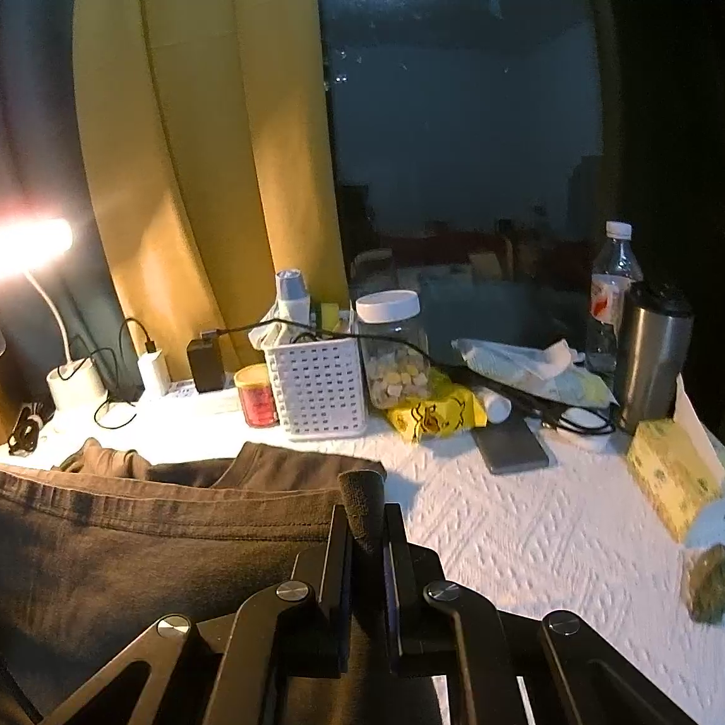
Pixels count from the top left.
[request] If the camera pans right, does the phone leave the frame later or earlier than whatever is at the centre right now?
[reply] Later.
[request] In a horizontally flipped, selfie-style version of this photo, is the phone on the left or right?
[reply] Left.
